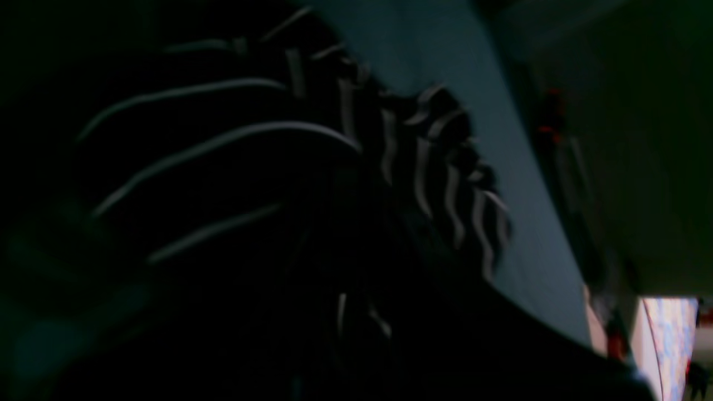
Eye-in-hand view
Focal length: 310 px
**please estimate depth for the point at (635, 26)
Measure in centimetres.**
About 37.1 centimetres

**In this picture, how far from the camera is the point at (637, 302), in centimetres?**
About 59.7 centimetres

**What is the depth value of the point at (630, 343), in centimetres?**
About 54.4 centimetres

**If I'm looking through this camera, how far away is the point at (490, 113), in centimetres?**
About 33.1 centimetres

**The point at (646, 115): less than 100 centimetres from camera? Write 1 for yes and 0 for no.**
1

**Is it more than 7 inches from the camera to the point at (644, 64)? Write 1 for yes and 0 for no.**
1

